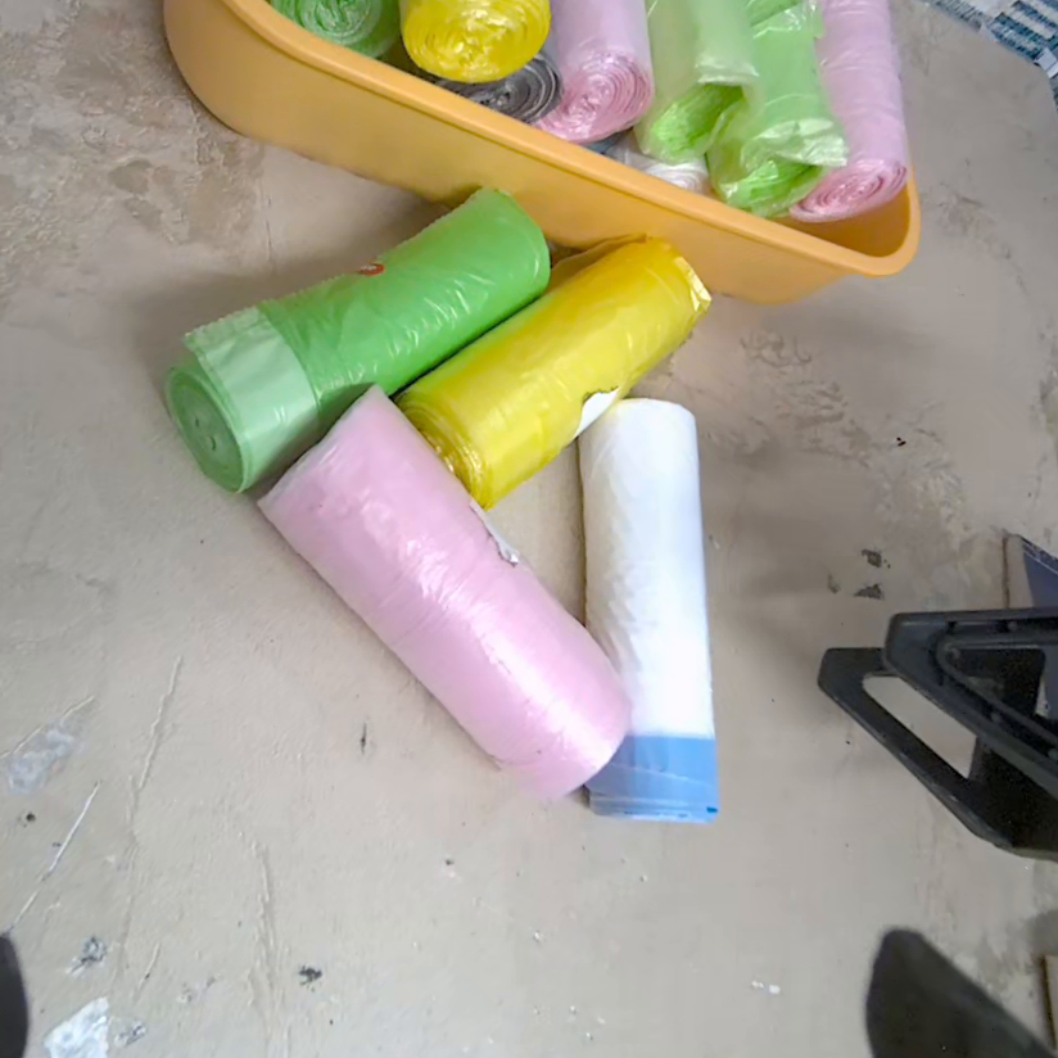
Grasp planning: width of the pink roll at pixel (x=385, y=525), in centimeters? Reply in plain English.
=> The estimated width of the pink roll at pixel (x=385, y=525) is 4.6 cm.
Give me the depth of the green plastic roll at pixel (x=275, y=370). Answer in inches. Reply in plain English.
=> The green plastic roll at pixel (x=275, y=370) sits 10.2 in from the camera.
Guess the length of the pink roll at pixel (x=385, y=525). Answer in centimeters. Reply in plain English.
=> End to end, the pink roll at pixel (x=385, y=525) spans about 12.8 cm.
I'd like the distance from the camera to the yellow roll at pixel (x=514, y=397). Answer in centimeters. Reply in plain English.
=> Seen from the camera, the yellow roll at pixel (x=514, y=397) lies at a depth of 29.4 cm.
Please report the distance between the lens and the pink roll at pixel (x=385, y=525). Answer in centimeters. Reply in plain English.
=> From where the picture was taken, the pink roll at pixel (x=385, y=525) is about 25.6 cm away.
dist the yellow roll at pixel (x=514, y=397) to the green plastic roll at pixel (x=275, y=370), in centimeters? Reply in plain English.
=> The distance separating the yellow roll at pixel (x=514, y=397) and the green plastic roll at pixel (x=275, y=370) is roughly 8.2 cm.
